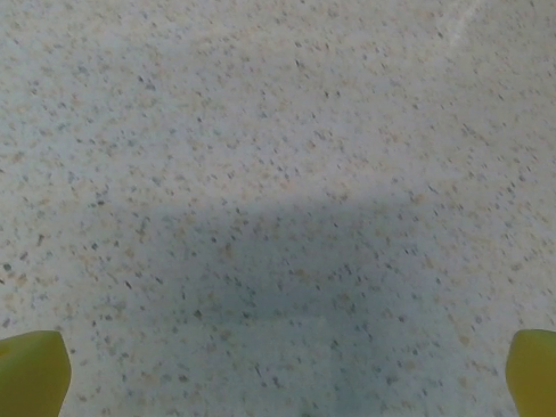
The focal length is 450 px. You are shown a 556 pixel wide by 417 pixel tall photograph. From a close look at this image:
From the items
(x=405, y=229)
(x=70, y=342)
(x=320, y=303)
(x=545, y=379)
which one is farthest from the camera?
(x=405, y=229)

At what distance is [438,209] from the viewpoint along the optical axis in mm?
221

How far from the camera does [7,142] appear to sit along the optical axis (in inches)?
7.85

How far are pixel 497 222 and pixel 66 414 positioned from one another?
20.6 centimetres

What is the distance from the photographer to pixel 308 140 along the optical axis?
0.227 meters

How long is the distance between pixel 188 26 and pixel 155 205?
0.115m

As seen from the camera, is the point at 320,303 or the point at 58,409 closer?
the point at 58,409

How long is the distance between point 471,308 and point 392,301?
3.7 cm

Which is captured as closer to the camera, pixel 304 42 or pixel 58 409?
pixel 58 409

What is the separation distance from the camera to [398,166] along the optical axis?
229 millimetres

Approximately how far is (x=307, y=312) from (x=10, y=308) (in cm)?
11.4

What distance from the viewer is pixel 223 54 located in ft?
0.804

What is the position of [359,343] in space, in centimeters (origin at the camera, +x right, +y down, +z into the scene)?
(3.3, 5.5, 18.5)

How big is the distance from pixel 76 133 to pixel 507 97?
0.800ft

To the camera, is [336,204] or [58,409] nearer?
[58,409]

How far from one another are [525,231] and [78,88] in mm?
236

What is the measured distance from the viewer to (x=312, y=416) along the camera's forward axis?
170 millimetres

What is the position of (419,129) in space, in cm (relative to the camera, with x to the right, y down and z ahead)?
(7.8, -4.4, 24.3)

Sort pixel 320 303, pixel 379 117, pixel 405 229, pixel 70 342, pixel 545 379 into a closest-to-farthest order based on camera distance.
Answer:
pixel 545 379 → pixel 70 342 → pixel 320 303 → pixel 405 229 → pixel 379 117

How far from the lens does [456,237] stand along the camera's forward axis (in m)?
0.216

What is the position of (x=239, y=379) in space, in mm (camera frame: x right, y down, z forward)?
(-14, 65, 171)

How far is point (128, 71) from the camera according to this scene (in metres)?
0.229

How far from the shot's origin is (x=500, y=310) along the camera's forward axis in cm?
20.2
